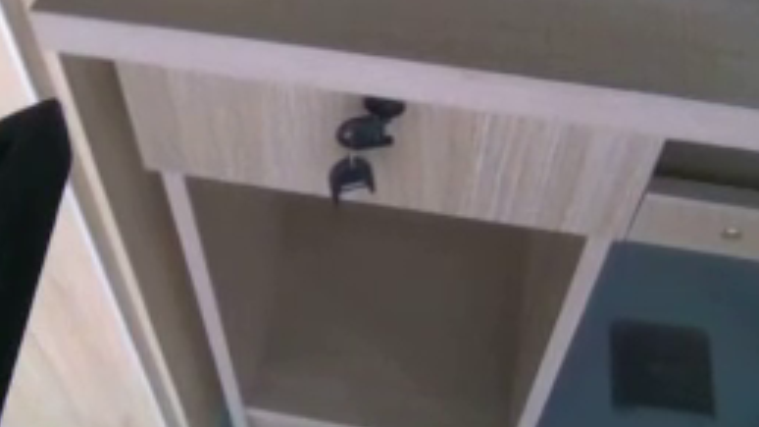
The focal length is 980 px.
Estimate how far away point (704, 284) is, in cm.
116.8
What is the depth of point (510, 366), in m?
0.954
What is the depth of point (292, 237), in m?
1.025
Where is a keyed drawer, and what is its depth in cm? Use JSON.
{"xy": [483, 166], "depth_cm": 53.3}
